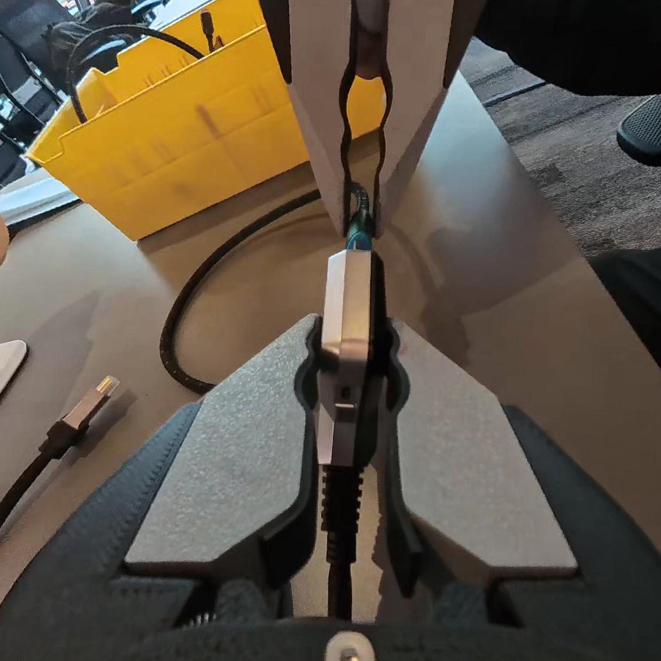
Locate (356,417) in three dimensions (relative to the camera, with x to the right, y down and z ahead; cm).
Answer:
(0.8, 2.5, 11.9)

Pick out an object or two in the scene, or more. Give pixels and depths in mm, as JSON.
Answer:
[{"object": "yellow bin", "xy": [153, 158], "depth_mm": 377}, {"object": "table", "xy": [536, 347], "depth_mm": 188}]

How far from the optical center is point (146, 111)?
0.349 metres

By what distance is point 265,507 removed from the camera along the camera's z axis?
0.231 feet

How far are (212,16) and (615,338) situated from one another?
0.507 metres

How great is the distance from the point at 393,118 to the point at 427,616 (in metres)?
0.189

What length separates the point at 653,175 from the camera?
4.030 feet

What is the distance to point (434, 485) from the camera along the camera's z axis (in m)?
0.073

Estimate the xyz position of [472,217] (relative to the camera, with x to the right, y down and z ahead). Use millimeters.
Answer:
(87, -67, 262)

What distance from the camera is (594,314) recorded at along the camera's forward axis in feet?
0.614

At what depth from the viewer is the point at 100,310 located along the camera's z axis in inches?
14.96

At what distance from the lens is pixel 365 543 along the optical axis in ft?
0.538

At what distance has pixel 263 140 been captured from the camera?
37.7 centimetres

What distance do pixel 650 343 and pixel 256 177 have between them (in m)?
0.355

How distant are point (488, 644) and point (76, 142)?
419 mm
